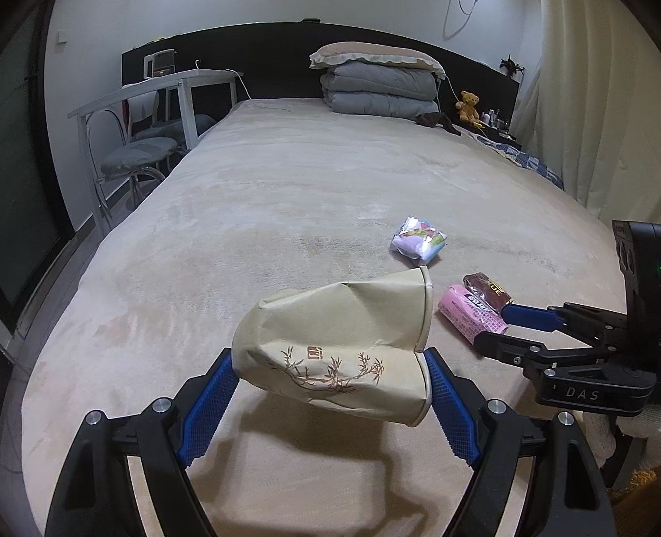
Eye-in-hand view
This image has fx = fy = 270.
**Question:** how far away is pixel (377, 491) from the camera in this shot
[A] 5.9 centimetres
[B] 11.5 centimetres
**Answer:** B

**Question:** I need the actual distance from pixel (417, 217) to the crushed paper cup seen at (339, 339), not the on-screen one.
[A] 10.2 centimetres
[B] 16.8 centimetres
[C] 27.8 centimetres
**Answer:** C

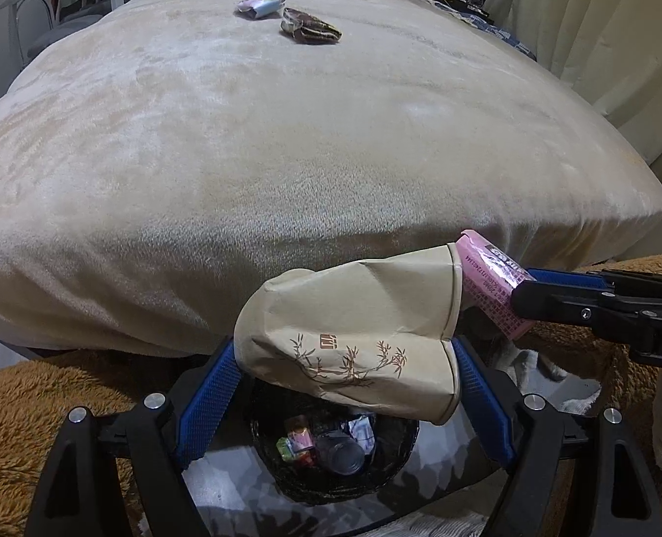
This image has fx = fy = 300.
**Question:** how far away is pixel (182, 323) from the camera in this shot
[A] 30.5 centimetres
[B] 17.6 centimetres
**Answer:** B

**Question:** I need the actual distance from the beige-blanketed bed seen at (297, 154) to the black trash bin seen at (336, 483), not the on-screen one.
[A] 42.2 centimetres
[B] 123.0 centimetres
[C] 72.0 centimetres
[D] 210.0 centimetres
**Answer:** A

